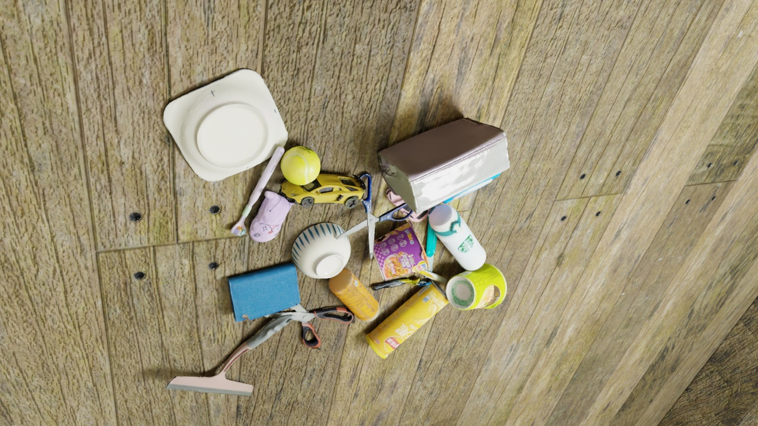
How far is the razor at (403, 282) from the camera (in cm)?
124.3
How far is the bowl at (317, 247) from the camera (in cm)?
105.7
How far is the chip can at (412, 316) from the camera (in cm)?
129.2
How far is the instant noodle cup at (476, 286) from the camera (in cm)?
127.0
